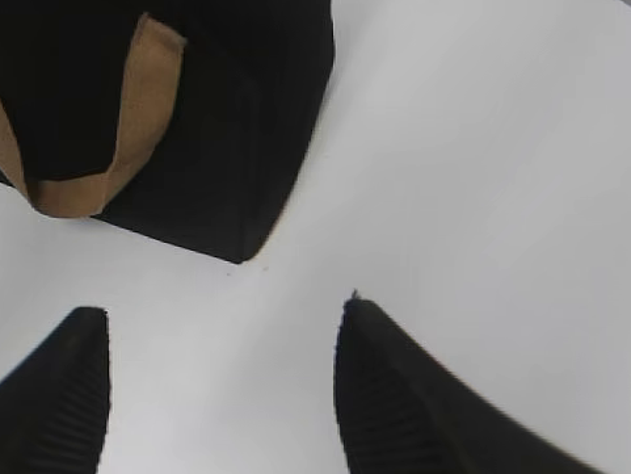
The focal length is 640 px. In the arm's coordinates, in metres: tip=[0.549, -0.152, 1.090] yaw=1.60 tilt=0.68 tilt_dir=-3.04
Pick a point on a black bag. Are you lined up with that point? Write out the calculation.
Black bag: pixel (131, 78)
Spot straight below the gripper: (243, 380)
Offset right in the image ~ -0.048 m
Offset up in the image ~ 0.133 m
Image right, in the arm's axes = (cos(yaw), sin(yaw)) = (cos(1.60), sin(1.60)) = (-0.029, 1.000)
Image up, in the arm's axes = (-sin(yaw), cos(yaw)) = (-1.000, -0.029)
Move = offset right * image right + offset up * image up = -0.048 * (-0.029, 1.000) + 0.133 * (-1.000, -0.029) = (-0.132, -0.052) m
New position = tip + move = (0.549, -0.152) + (-0.132, -0.052) = (0.417, -0.204) m
Length of the move = sqrt((-0.132)**2 + (-0.052)**2) = 0.142 m
Lined up (within 0.02 m)? 0.142 >= 0.02, so no
